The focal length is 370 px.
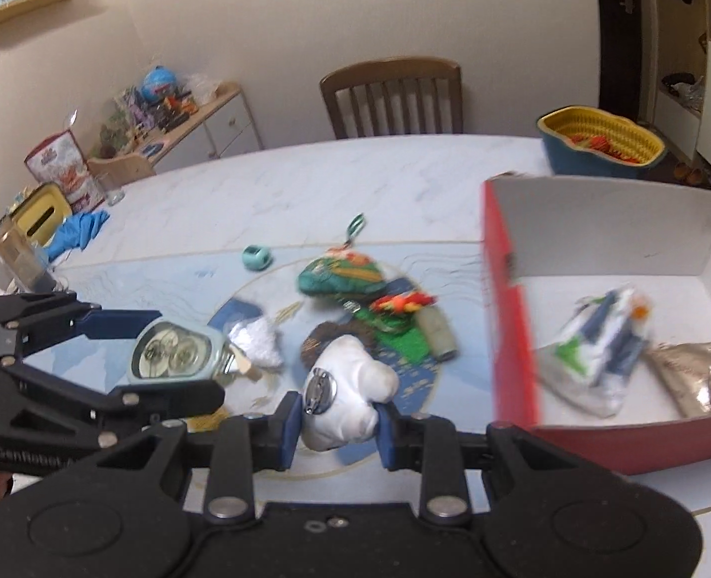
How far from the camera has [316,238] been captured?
0.454 meters

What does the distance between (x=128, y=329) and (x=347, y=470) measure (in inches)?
7.11

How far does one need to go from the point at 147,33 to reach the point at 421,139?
125.5 centimetres

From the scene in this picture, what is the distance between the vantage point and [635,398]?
228mm

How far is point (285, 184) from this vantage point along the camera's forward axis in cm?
57.3

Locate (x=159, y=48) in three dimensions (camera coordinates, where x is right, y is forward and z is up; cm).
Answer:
(-74.4, 107.8, 95.7)

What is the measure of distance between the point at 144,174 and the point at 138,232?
0.321 meters

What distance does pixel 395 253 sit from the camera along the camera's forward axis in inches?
16.04

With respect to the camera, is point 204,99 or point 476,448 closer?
point 476,448

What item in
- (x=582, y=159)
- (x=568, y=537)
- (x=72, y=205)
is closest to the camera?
(x=568, y=537)

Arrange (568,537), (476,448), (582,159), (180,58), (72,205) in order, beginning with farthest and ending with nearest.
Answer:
1. (180,58)
2. (72,205)
3. (582,159)
4. (476,448)
5. (568,537)

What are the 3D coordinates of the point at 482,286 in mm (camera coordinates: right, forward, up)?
(124, 349, 3)

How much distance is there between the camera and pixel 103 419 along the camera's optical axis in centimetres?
10.0

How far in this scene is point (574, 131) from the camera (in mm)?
467

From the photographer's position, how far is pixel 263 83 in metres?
1.196

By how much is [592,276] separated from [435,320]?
181mm

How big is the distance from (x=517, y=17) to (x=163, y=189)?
1.164m

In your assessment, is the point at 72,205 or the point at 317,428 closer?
the point at 317,428

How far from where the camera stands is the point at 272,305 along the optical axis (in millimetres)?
389

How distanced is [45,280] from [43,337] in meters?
0.531

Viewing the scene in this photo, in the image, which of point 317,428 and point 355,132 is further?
point 355,132

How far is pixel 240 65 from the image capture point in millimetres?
1143

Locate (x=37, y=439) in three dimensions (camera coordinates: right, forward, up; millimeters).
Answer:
(-95, 74, -43)
